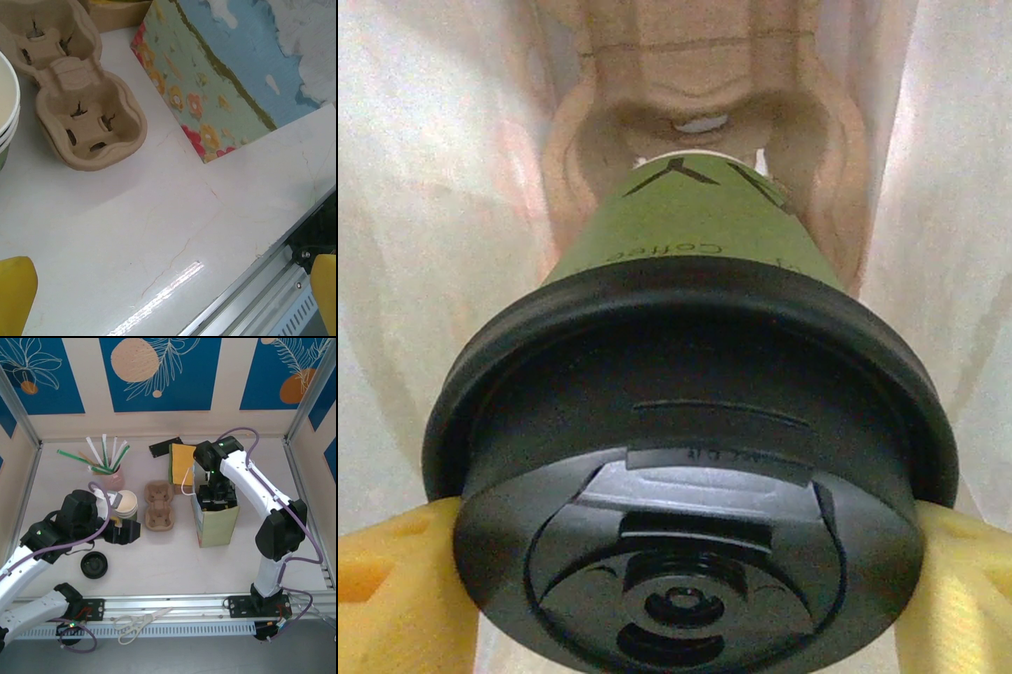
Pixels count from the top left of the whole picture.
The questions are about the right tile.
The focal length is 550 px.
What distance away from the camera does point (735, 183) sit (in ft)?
0.406

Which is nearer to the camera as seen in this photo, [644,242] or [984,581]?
[984,581]

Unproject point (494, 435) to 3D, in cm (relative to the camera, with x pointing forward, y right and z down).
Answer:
(7.6, -2.5, 1.4)

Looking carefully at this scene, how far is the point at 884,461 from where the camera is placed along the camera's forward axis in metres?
0.073

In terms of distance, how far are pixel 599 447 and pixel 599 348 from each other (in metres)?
0.016

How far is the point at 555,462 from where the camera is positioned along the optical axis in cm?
6.4

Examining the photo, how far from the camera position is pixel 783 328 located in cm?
7.3

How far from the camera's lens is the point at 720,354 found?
71 millimetres

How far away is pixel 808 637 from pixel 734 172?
0.320 ft

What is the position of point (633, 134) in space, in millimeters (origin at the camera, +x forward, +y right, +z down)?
(185, -14, -68)

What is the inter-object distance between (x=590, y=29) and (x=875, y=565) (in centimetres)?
15.9

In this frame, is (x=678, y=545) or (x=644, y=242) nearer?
(x=678, y=545)

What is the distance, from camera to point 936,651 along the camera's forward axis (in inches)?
2.91

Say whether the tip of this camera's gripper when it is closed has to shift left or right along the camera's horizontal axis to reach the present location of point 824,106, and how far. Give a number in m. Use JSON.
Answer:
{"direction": "right", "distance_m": 0.045}

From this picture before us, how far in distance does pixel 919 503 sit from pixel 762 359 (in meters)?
0.041

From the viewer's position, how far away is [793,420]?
6.7 cm

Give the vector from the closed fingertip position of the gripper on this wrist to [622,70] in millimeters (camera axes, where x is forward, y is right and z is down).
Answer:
(75, -18, -115)

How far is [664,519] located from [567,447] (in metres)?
0.016

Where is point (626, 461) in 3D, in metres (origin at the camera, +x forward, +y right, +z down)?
(0.063, -0.006, 0.014)

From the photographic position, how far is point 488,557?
0.251ft

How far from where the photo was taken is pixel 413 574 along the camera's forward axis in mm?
69

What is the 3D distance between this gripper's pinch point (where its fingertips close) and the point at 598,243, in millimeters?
54

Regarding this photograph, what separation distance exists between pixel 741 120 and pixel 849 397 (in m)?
0.135

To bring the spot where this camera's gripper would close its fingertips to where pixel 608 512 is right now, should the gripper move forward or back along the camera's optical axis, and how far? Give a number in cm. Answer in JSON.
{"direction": "back", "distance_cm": 2.5}
